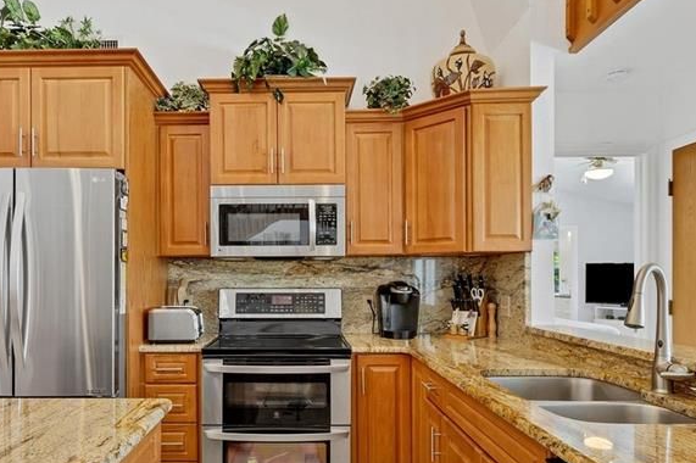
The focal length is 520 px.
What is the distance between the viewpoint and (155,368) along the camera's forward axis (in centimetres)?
267

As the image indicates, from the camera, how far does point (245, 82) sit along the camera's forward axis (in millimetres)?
3041

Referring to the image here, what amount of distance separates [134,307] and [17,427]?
1589 millimetres

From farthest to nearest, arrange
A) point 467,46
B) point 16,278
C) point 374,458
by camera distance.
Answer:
point 467,46, point 374,458, point 16,278

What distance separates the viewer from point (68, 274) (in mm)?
2349

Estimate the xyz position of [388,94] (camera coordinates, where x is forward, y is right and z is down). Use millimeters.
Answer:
(3261, 217, -798)

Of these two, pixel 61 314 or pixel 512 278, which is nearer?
pixel 61 314

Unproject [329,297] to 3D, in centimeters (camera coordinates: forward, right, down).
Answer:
(332, -13, 44)

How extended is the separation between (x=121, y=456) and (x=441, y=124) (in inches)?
102

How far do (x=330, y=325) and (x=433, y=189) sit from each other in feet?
3.41

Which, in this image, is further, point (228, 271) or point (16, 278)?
point (228, 271)

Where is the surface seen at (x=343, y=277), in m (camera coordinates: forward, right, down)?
(3.43, -0.05, 0.31)

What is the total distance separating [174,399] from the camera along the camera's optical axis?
8.76ft

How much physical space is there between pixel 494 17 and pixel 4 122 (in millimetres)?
2835

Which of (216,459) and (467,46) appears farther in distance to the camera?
(467,46)

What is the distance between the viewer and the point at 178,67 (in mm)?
3441

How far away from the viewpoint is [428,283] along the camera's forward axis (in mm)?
3491

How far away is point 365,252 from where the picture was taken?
3191 mm

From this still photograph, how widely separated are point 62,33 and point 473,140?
2.23m

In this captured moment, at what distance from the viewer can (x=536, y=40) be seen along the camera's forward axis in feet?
10.1

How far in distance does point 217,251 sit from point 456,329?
5.07ft

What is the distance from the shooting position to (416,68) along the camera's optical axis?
11.7ft

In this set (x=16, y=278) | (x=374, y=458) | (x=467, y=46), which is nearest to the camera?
(x=16, y=278)
